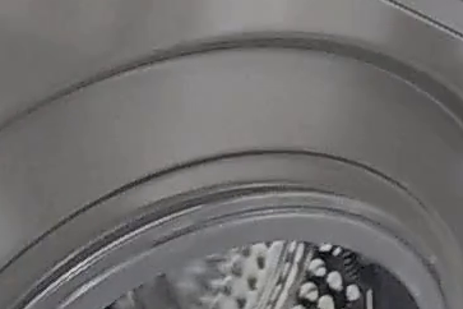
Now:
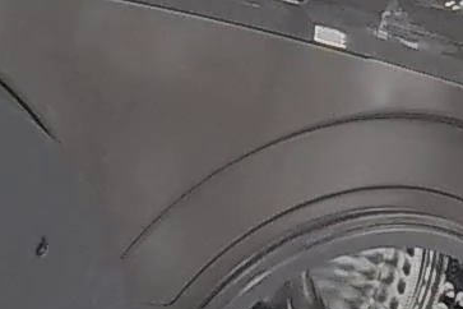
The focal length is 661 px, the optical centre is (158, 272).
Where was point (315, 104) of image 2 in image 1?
[185, 12]
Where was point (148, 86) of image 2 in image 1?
out of view
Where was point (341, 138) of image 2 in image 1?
[214, 73]
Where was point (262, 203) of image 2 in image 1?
[86, 174]
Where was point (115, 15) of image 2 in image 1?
out of view
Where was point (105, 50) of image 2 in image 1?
out of view
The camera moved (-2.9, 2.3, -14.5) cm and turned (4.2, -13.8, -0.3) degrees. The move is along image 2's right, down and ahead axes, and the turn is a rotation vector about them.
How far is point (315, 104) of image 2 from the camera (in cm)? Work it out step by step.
In image 1: (185, 12)
Lens distortion: too large to triangulate
Estimated depth ~ 36.2 cm
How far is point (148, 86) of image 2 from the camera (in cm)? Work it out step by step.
In image 1: out of view, so can't triangulate
Estimated depth ~ 34.3 cm
